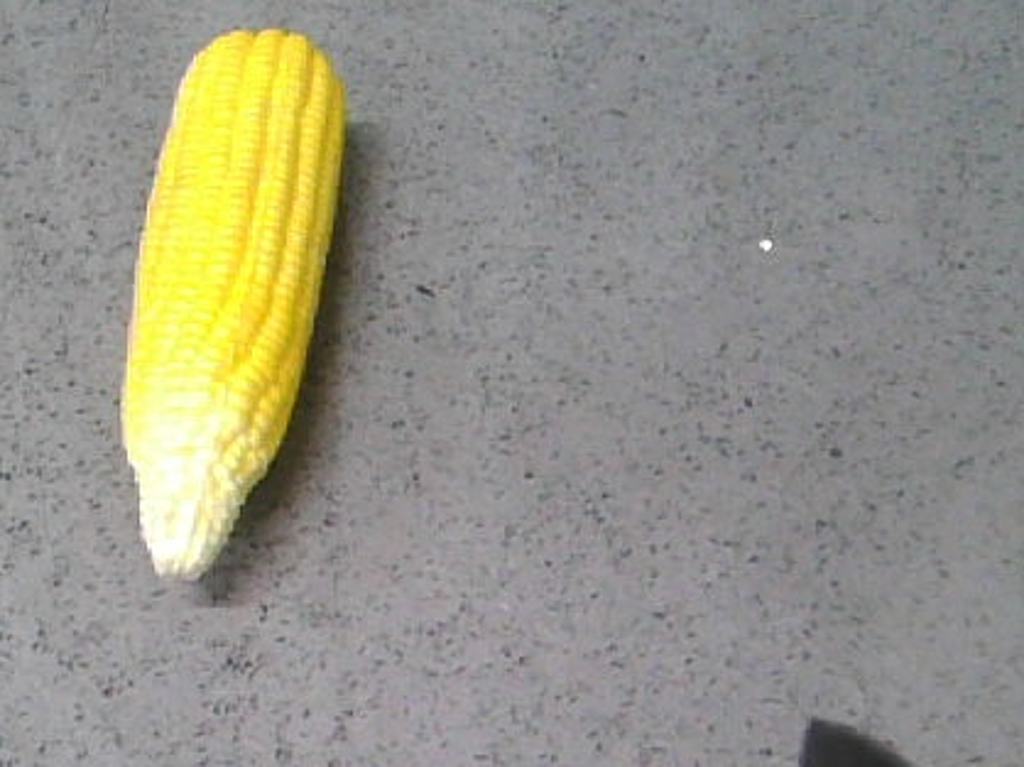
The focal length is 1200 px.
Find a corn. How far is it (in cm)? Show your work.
Position in the image: (241, 214)
Edge pixels: (136, 289), (312, 319)
Size in the image = √((312 - 136)² + (319 - 289)²) = 179 px
Real size ≈ 4.6 cm
Depth = focal length · real size / size in the image = 1200 · 4.6 / 179 = 30.8 cm
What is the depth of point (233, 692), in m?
0.29
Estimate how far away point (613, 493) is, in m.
0.32
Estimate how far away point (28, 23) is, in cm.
43.9
